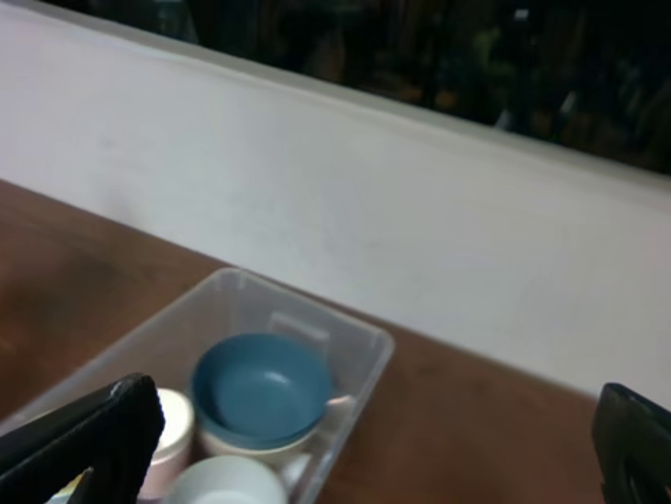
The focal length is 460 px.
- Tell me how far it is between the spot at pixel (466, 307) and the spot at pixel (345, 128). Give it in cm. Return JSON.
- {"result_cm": 36.7}
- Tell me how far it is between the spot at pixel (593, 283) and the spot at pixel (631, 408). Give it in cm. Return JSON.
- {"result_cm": 70.0}
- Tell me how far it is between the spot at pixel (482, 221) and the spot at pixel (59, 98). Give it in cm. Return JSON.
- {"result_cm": 81.5}
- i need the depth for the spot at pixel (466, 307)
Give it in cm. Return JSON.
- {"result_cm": 78.2}
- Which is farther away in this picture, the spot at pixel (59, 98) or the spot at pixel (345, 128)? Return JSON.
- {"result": "spot at pixel (59, 98)"}
